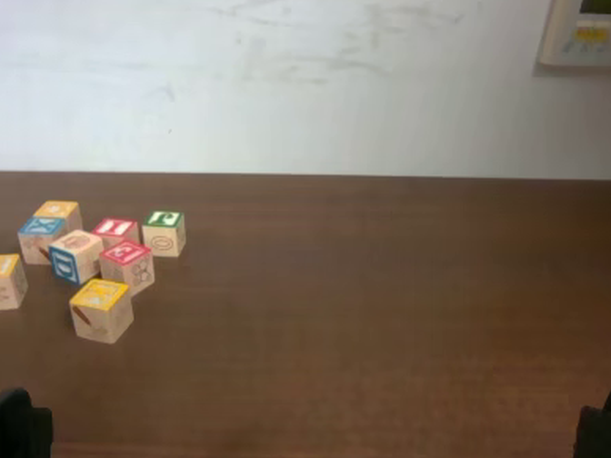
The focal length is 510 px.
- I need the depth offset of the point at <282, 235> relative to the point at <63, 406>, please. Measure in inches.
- 8 inches
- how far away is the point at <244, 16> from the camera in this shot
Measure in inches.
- 21 inches
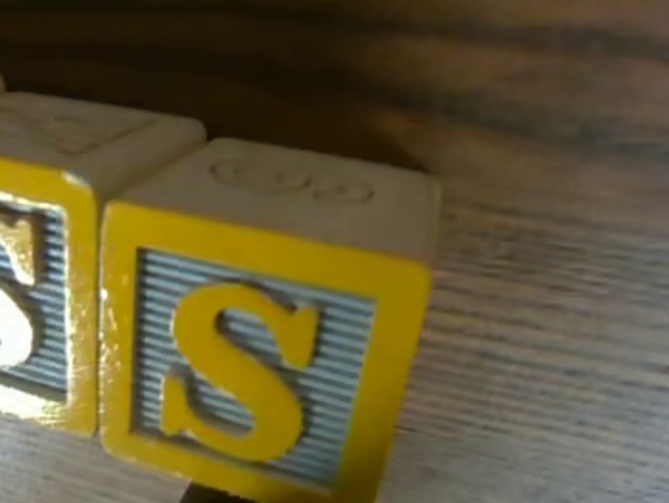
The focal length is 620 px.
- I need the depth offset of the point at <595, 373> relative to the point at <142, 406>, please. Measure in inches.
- 1 inch
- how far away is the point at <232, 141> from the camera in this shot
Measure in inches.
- 3 inches
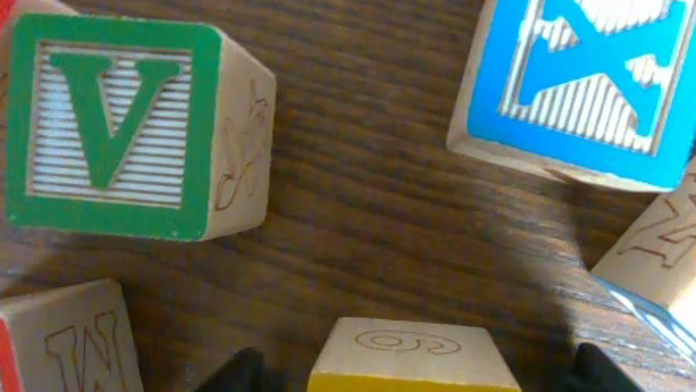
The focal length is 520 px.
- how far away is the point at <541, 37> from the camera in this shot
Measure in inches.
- 3 inches
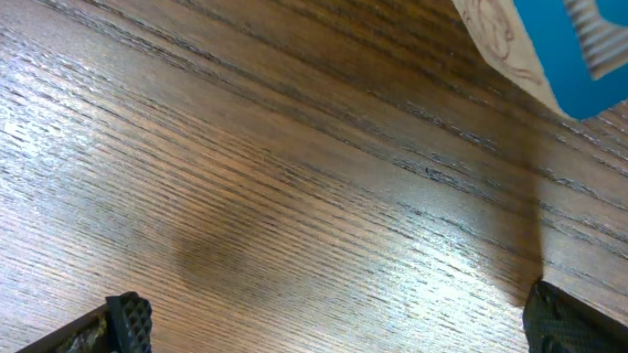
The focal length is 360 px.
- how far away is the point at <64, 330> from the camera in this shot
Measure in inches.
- 3 inches
